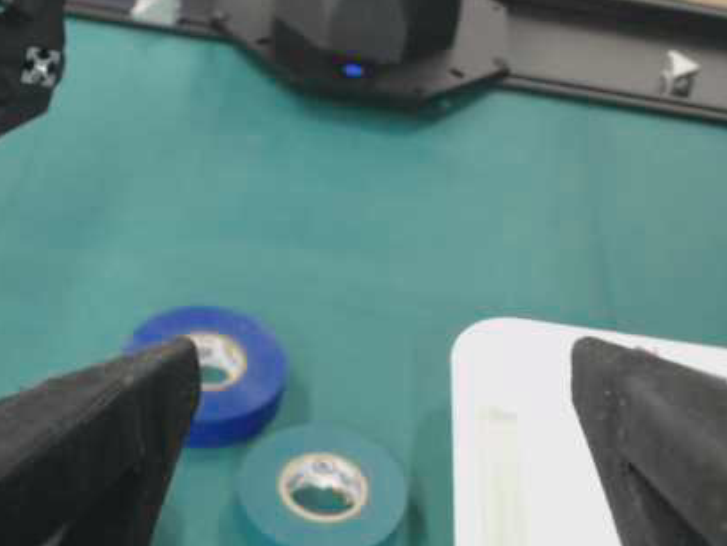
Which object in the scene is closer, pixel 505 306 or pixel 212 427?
pixel 212 427

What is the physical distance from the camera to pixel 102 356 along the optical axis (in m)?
0.529

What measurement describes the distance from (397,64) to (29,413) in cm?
64.1

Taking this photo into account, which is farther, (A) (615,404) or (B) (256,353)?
(B) (256,353)

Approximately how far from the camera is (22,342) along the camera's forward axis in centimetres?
52.9

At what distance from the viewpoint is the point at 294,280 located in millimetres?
592

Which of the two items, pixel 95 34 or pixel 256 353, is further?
pixel 95 34

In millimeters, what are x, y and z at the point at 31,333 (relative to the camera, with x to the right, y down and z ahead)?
(-153, 28, 535)

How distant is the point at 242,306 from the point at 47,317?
9.2cm

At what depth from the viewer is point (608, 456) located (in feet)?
0.461

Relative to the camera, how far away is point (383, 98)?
0.714 m

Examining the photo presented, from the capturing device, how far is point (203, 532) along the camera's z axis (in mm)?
463

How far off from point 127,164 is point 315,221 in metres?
0.110

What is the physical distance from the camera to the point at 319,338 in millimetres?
560

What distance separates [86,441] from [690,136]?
713mm

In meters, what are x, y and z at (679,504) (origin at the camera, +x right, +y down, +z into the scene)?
(0.031, 0.023, 0.113)

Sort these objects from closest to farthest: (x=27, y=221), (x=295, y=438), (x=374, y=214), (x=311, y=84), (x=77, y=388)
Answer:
(x=77, y=388), (x=295, y=438), (x=27, y=221), (x=374, y=214), (x=311, y=84)

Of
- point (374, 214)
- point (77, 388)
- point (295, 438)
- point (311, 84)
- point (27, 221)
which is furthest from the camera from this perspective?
point (311, 84)

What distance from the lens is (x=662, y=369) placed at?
129 mm

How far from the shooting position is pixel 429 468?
0.506 metres

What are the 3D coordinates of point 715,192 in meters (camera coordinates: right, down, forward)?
(0.222, -0.051, 0.722)

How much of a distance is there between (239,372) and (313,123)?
0.797 ft

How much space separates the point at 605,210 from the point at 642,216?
2.4 cm
